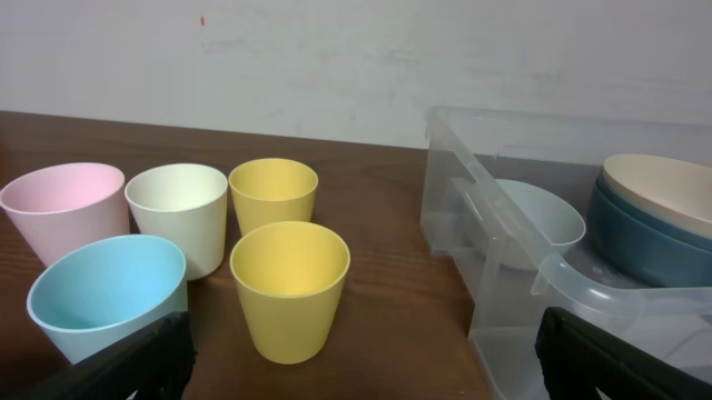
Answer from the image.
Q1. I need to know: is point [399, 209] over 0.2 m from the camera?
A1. Yes

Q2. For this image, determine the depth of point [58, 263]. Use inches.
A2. 8.3 in or so.

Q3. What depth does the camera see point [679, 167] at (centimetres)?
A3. Approximately 40.8 cm.

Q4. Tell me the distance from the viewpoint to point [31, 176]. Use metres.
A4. Somewhere near 0.280 m.

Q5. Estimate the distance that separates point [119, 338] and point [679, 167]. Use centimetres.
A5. They're about 55.0 cm apart.

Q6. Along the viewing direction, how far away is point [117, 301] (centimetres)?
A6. Roughly 24.2 cm from the viewpoint.

